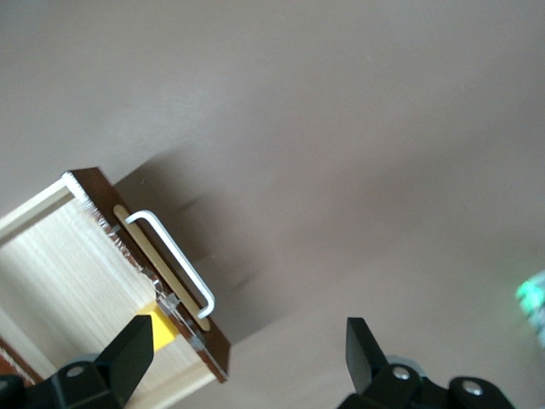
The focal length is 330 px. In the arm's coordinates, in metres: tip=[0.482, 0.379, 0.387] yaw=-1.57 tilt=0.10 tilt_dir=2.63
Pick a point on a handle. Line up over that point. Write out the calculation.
Handle: at (146, 215)
Where the gripper would land: (277, 194)
Gap right in the image ≈ -0.158 m
Gap up in the image ≈ -0.002 m
Image right, in the arm's axes = (cos(yaw), sin(yaw)) = (cos(-1.57), sin(-1.57)) = (0.001, -1.000)
Image up, in the arm's axes = (-sin(yaw), cos(yaw)) = (1.000, 0.001)
Move = gap right × image right + gap up × image up = -0.158 × (0.001, -1.000) + (-0.002) × (1.000, 0.001) = (-0.002, 0.158) m
Goal = tip + move = (0.482, 0.379) + (-0.002, 0.158) = (0.480, 0.537) m
Distance to move = √((-0.002)² + 0.158²) = 0.158 m
Already lined up (within 0.02 m)? 0.158 ≥ 0.02, so no
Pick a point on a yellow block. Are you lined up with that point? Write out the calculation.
Yellow block: at (165, 331)
Where the gripper would land: (277, 194)
Gap right in the image ≈ -0.141 m
Gap up in the image ≈ -0.155 m
Image right, in the arm's axes = (cos(yaw), sin(yaw)) = (cos(-1.57), sin(-1.57)) = (0.001, -1.000)
Image up, in the arm's axes = (-sin(yaw), cos(yaw)) = (1.000, 0.001)
Move = gap right × image right + gap up × image up = -0.141 × (0.001, -1.000) + (-0.155) × (1.000, 0.001) = (-0.155, 0.141) m
Goal = tip + move = (0.482, 0.379) + (-0.155, 0.141) = (0.327, 0.520) m
Distance to move = √((-0.155)² + 0.141²) = 0.210 m
Lined up (within 0.02 m)? 0.210 ≥ 0.02, so no
